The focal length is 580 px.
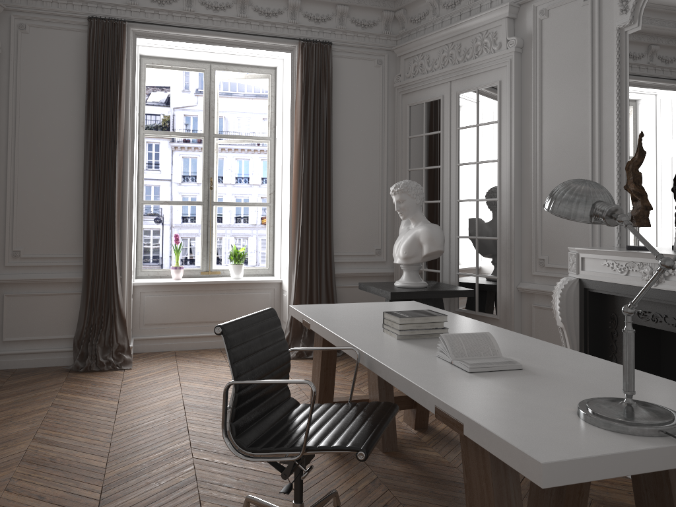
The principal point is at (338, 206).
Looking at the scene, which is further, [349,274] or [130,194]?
[349,274]

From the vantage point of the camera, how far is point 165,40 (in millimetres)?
5533

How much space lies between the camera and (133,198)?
541cm

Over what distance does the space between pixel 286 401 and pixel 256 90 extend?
292 inches

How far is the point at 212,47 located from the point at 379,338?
406 cm

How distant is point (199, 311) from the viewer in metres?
5.91

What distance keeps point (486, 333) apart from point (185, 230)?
23.6 feet

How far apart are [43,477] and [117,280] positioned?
249 cm

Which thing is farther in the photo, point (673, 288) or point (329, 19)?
point (329, 19)

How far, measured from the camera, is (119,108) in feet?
17.4

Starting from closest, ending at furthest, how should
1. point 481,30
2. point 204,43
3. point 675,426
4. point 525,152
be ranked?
point 675,426, point 525,152, point 481,30, point 204,43

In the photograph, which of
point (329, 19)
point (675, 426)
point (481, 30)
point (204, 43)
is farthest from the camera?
point (329, 19)

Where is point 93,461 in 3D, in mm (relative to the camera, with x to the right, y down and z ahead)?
(-1312, 1371, 3130)

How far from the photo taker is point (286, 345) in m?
2.52

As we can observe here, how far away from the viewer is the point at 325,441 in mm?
2005

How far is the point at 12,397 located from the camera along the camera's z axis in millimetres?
4239

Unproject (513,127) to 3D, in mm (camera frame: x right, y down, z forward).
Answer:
(1450, -654, 4827)

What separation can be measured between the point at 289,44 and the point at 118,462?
4106 millimetres

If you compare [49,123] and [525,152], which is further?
[49,123]

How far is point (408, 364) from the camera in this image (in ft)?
7.44

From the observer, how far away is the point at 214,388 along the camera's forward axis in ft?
14.8

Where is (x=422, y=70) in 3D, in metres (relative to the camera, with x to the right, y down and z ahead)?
(0.84, -1.35, 5.81)

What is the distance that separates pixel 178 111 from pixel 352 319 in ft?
21.6
